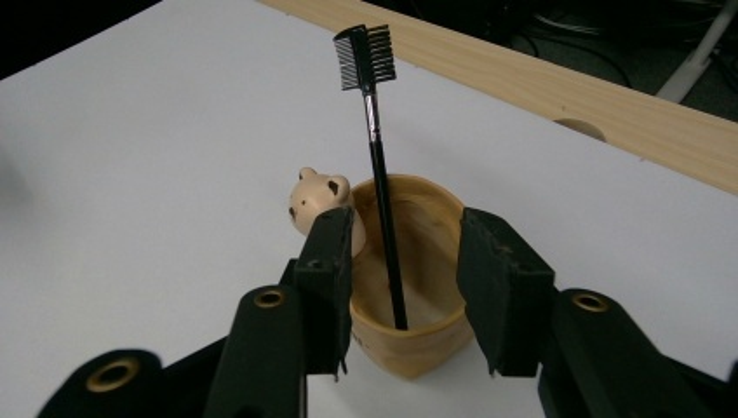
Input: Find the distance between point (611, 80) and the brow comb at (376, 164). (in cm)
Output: The actual distance between point (611, 80) and the brow comb at (376, 164) is close to 157 centimeters.
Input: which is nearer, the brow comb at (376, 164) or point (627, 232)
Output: The nearer to the camera, of the brow comb at (376, 164) and point (627, 232), is the brow comb at (376, 164).
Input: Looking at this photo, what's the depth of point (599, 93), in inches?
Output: Point (599, 93) is at a depth of 13 inches.
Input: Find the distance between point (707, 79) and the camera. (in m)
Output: Along the camera's viewing axis, point (707, 79) is 1.32 meters out.
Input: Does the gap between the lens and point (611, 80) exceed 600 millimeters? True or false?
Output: True.
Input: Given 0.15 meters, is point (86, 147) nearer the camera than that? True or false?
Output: False.
